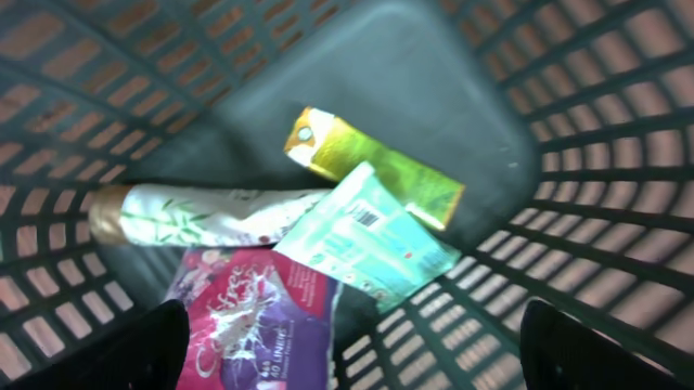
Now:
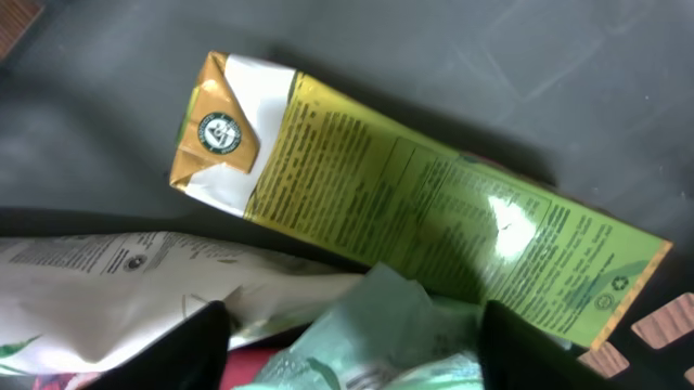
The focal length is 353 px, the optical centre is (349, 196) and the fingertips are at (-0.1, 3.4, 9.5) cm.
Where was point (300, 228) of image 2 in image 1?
[328, 169]
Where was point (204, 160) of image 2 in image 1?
[297, 142]
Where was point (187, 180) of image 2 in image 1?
[290, 149]
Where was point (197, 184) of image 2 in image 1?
[294, 151]
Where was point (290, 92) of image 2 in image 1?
[331, 122]
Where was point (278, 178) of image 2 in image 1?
[323, 152]
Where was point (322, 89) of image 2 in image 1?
[342, 123]
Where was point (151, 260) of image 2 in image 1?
[253, 196]
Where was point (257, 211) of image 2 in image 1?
[314, 162]
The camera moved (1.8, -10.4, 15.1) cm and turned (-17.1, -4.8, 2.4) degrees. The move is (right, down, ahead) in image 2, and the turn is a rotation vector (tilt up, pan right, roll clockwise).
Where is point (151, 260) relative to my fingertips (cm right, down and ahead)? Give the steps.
Match in image 1: (253, 196)
Lens distortion: small
Corrected for the turn = (253, 196) rotated by (17.1, 4.8, -2.4) degrees = (279, 92)
Parallax in y = 92 − 260 = -168 px
Pixels from centre = 92 − 196 = -104 px
Depth = (focal length × move down − pixels from centre × move ahead) / parallax = (353 × (-10.4) − (-104) × 15.1) / (-168) = (-3671.2 − (-1570.4)) / (-168) = -2100.8 / (-168) = 12.5 cm
Right of the camera = (x − centre x) × depth / focal length = (151 − 349) × 12.5 / 353 = -7.0 cm
Down from the camera = (y − centre y) × depth / focal length = (260 − 196) × 12.5 / 353 = 2.3 cm
From the fingertips = (right, down, depth) − fingertips = (-7.0, 2.3, 12.5) − (-0.1, 3.4, 9.5) = (-6.9, -1.1, 3.0) cm
Between the fingers? no
